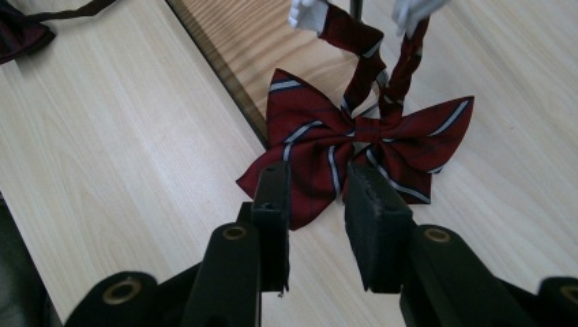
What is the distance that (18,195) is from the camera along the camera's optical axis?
0.27 metres

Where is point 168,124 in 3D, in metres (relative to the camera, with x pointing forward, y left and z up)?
(0.254, 0.103, 0.033)

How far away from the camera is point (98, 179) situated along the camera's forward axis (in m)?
0.26

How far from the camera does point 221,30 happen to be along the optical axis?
0.24 meters

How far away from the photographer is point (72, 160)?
0.26 metres

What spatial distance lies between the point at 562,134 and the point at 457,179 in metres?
0.08

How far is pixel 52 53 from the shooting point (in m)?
0.28

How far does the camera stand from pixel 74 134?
0.27 meters

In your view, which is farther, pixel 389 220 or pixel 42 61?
pixel 42 61

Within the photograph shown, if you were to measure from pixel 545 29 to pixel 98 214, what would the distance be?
1.278ft

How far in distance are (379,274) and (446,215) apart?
175 mm

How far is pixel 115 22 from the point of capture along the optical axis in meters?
0.27

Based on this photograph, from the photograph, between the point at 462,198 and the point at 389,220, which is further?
the point at 462,198

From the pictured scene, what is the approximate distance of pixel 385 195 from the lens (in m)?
0.08

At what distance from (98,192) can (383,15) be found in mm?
284

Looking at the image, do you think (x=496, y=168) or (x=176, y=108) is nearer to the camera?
(x=496, y=168)

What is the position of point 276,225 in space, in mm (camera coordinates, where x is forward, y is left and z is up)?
(73, 3, -15)

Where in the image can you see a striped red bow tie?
[355, 143]
